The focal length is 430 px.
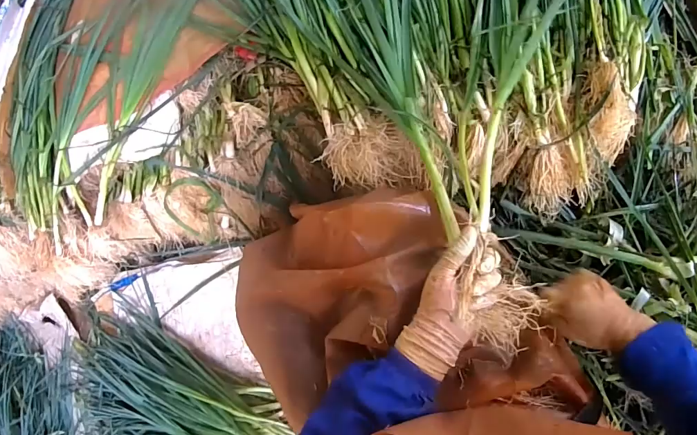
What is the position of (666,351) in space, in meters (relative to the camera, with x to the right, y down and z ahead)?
(0.343, 0.139, 0.349)

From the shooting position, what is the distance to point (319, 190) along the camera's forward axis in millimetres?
722

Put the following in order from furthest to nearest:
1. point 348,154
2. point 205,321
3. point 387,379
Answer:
point 205,321
point 348,154
point 387,379

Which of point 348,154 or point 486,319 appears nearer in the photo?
point 486,319

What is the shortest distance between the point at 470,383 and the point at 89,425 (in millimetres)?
1248

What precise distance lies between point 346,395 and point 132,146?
602mm

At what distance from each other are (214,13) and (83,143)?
1.077 ft

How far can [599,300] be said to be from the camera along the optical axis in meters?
0.414

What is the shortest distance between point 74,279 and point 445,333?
714 mm

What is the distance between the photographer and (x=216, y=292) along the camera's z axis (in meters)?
0.942

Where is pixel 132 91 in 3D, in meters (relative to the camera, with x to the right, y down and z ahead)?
(-0.403, -0.238, 0.688)

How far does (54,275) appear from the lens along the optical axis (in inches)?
27.08

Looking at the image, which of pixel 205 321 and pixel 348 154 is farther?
pixel 205 321

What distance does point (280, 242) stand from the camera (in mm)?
608

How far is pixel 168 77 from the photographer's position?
2.294ft

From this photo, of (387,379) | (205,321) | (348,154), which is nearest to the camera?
(387,379)

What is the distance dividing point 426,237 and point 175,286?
72.9 centimetres

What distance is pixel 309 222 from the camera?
52.6 cm

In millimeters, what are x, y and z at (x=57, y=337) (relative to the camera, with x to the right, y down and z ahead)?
(-1013, 361, 1158)

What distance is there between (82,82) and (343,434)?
0.728 metres

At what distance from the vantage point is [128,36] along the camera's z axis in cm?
67.1

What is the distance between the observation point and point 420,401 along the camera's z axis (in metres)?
0.389

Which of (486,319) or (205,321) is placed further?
(205,321)
